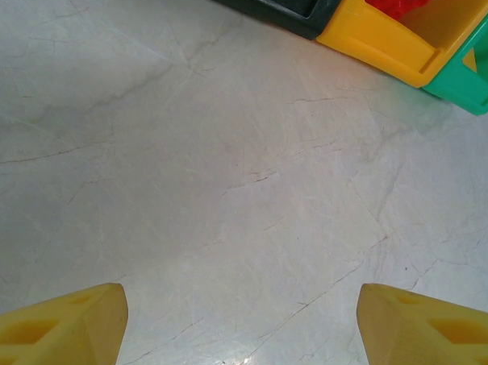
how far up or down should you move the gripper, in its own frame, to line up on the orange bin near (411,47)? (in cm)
Shift 6.1 cm up.
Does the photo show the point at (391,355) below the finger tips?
Yes.
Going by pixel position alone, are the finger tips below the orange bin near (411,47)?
Yes.
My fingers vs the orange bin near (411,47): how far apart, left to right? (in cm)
Around 11.8 cm to the right.
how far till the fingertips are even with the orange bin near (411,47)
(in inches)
Still 6.5 in.
